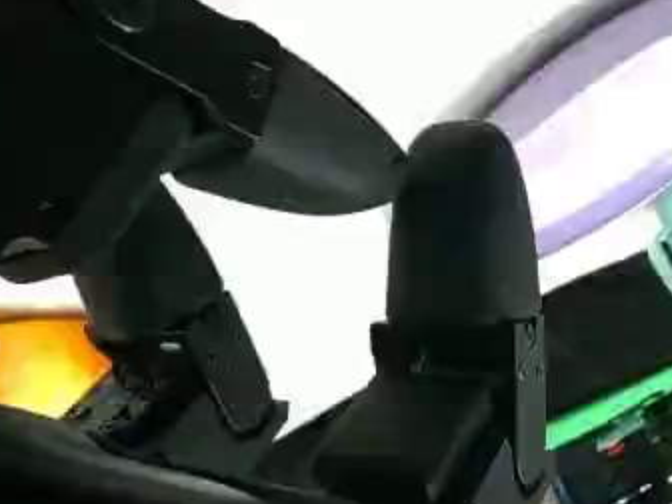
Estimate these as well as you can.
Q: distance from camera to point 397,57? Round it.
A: 23 centimeters.
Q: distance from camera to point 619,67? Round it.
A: 25 centimeters.
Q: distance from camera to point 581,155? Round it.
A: 36 centimeters.
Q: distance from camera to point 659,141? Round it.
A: 39 centimeters.
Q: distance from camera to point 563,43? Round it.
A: 27 centimeters.
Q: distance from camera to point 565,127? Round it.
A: 33 centimeters.
